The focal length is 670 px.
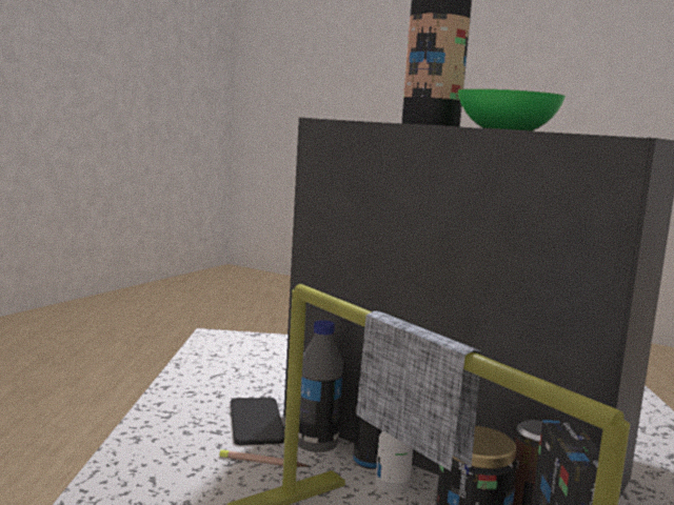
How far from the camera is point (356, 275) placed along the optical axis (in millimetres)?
990

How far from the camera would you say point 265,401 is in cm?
114.3

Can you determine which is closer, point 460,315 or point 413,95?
point 460,315

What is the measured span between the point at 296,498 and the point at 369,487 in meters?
0.107

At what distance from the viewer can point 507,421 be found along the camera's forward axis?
876mm

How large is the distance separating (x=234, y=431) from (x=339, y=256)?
1.021 ft

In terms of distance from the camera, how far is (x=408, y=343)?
2.126 feet

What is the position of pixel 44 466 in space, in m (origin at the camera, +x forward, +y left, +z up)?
(2.169, 0.934, -0.685)

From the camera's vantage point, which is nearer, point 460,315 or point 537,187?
point 537,187

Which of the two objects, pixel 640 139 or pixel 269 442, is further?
pixel 269 442

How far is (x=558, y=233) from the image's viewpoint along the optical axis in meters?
0.810

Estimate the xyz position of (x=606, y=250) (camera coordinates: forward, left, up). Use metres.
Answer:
(0.780, -0.313, 0.002)

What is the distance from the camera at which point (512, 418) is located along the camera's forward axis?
872mm

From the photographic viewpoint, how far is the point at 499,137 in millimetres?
839

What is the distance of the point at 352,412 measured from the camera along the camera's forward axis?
102.4 cm

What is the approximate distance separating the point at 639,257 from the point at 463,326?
23.9 cm

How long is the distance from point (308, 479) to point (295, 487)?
0.035 metres
